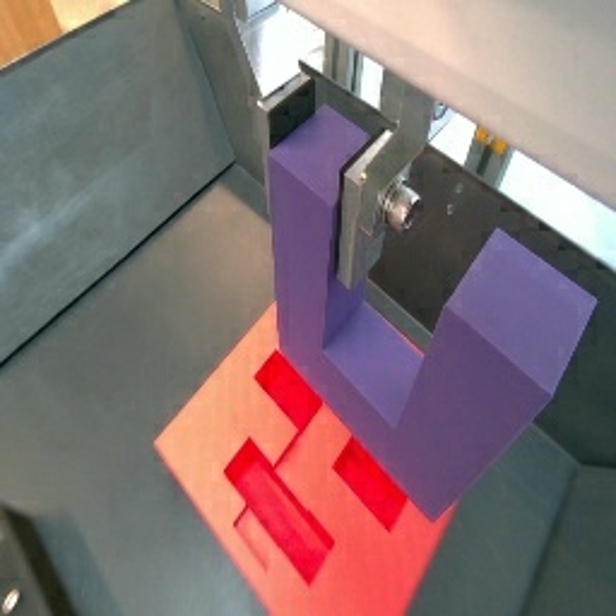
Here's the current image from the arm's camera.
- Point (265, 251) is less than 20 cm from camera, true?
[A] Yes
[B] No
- [B] No
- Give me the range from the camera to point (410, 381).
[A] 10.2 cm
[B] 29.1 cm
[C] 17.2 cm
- [C] 17.2 cm
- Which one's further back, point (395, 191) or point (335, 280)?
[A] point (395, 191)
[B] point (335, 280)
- [B] point (335, 280)
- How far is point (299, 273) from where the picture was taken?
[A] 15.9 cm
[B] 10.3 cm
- [A] 15.9 cm
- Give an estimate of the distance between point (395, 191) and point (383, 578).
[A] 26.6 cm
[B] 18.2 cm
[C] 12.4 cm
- [A] 26.6 cm
